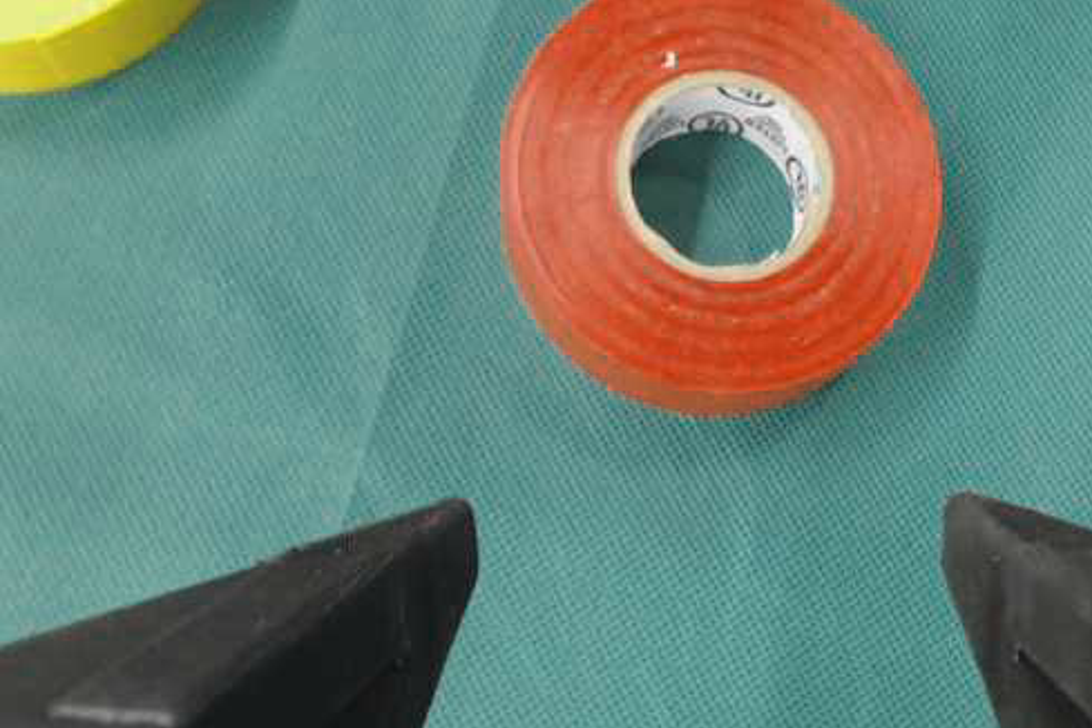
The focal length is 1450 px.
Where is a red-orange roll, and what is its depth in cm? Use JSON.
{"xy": [746, 54], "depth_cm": 24.3}
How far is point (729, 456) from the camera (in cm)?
24.9
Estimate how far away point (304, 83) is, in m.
0.251
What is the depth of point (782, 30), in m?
0.244
